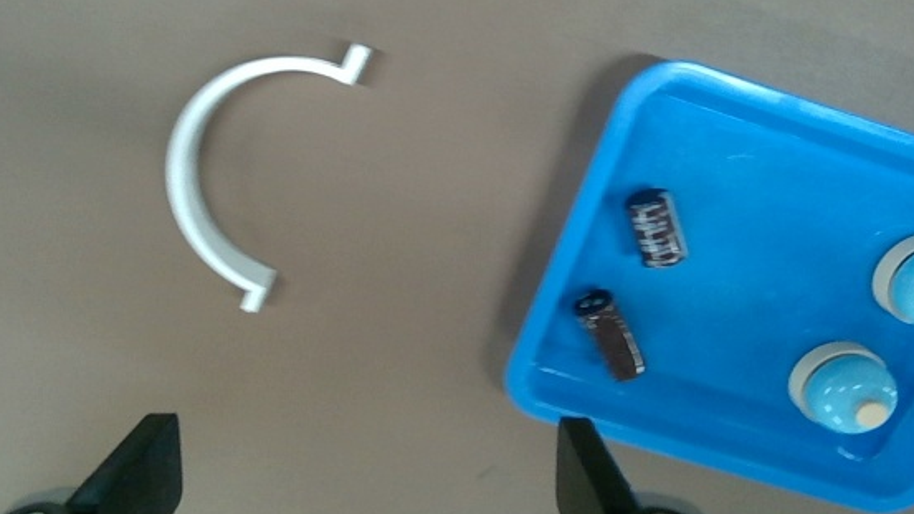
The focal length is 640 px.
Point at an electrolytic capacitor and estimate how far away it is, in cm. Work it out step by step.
Location: (599, 316)
Edges: (587, 293), (632, 377)
Span in pixels = sqrt((632 - 587)**2 + (377 - 293)**2) = 95 px
Actual span ~ 6.7 cm
Depth = focal length * actual span / span in pixels = 640 * 6.7 / 95 = 45.1 cm
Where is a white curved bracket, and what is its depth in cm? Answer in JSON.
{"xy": [255, 276], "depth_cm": 44.5}
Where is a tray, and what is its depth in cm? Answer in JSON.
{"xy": [794, 192], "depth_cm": 43.0}
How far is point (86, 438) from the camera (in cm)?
51.7
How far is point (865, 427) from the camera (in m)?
0.440
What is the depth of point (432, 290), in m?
0.464
